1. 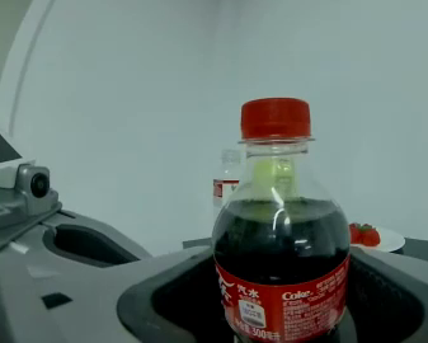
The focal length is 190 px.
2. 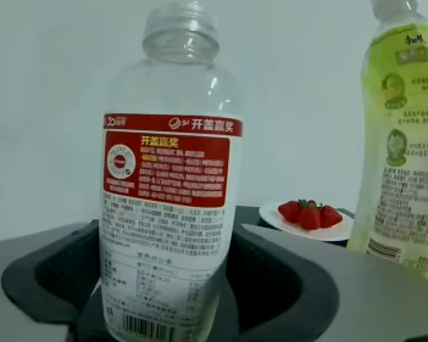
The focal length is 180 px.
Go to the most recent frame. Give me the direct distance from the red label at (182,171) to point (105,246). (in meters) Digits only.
0.058
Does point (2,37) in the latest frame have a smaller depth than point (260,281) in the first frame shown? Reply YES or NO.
NO.
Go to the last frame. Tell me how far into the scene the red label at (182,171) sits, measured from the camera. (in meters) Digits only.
0.074
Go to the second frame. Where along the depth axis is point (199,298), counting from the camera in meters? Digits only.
0.088
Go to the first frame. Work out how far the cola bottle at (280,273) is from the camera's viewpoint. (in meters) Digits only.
0.071
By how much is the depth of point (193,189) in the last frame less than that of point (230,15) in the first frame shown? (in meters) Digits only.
0.880
